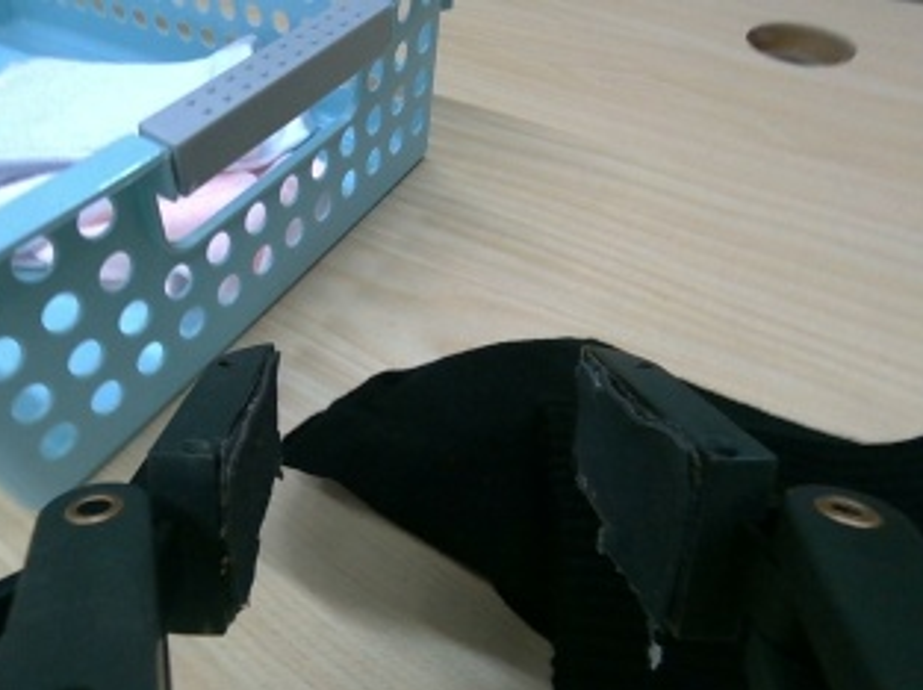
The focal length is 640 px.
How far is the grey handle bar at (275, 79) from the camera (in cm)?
14.0
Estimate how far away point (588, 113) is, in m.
0.283
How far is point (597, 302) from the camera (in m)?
0.208
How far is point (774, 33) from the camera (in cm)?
33.4
